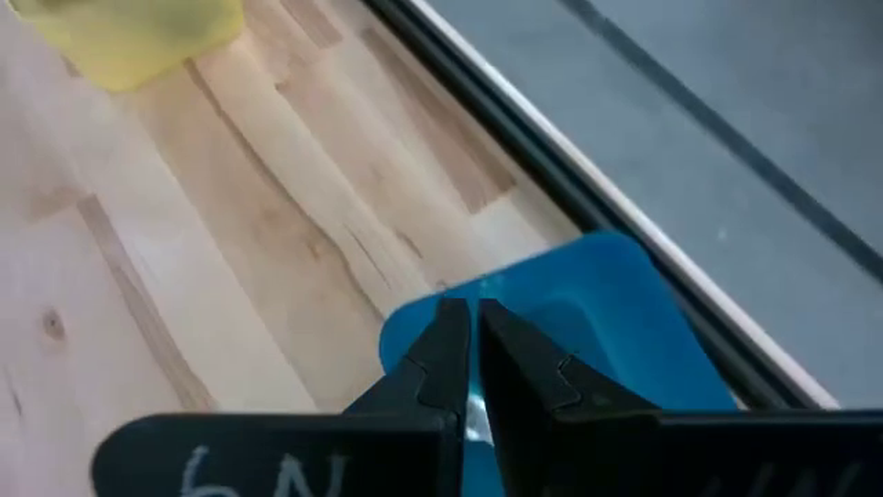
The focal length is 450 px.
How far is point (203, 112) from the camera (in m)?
0.303
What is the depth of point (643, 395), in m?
0.229
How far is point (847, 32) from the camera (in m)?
1.561
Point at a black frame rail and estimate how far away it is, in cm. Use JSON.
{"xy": [765, 387], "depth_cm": 23.2}
